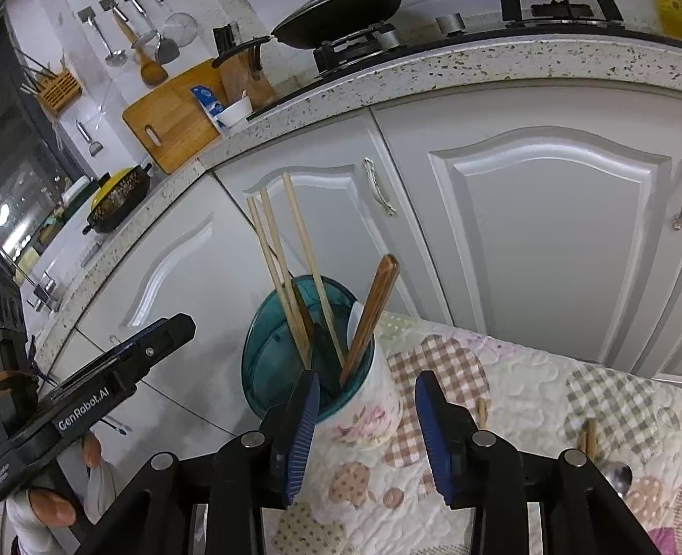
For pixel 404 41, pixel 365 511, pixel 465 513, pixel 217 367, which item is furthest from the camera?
pixel 217 367

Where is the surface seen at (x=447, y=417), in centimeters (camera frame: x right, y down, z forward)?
(3.2, 4.2, 8.3)

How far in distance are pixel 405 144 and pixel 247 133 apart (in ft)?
0.887

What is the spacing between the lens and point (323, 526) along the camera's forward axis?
0.228 metres

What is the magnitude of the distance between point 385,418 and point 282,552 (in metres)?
0.188

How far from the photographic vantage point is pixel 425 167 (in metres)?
0.404

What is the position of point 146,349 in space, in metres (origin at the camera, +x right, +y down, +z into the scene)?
(-0.112, 0.038, 0.149)

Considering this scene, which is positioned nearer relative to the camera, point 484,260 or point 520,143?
point 520,143

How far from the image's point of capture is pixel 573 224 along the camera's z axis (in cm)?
32.7

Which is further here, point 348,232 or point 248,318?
point 248,318

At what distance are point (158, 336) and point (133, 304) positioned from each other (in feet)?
1.670

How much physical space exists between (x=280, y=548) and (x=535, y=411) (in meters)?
0.287

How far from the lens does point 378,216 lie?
52.8 cm

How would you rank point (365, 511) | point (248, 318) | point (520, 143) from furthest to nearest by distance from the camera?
point (248, 318), point (520, 143), point (365, 511)

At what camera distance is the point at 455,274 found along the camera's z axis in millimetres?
540

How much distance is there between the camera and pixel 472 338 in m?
0.308

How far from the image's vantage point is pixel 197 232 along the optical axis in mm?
658

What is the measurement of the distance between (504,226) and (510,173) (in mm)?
91

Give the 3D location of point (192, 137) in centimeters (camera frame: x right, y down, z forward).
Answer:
(-47.8, -45.2, 84.4)

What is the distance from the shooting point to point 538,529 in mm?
146

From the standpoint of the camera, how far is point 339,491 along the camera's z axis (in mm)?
251

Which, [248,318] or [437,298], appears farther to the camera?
[248,318]

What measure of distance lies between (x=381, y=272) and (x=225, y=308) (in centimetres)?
65.8
